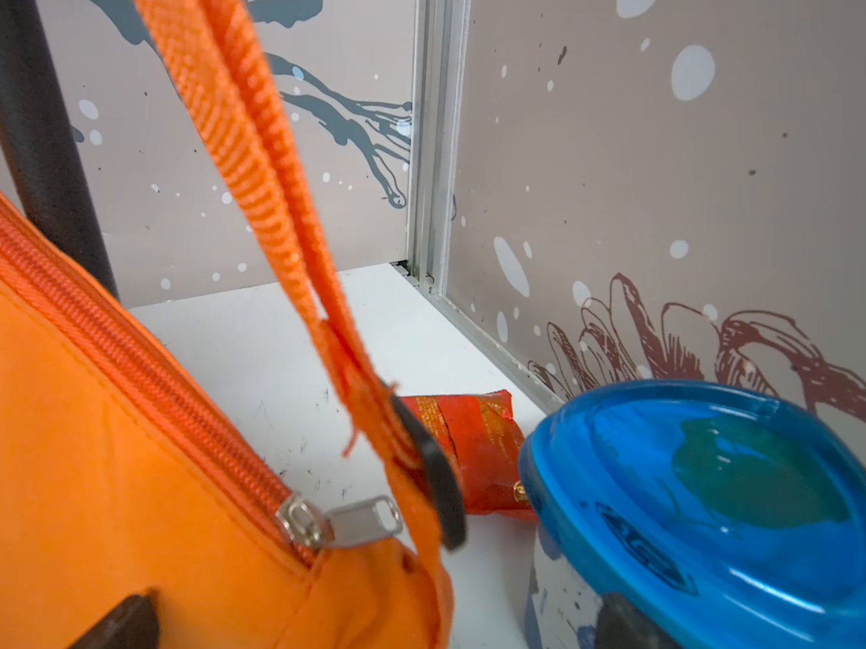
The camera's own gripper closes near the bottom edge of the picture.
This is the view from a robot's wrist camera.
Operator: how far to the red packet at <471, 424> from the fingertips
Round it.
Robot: Distance is 18 centimetres.
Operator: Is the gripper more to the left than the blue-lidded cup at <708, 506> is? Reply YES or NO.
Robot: YES
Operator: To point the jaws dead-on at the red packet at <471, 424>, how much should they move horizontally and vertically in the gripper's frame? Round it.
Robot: Move the gripper 6 centimetres right and 6 centimetres down.
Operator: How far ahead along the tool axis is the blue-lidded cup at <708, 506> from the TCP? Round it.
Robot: Still 5 centimetres.
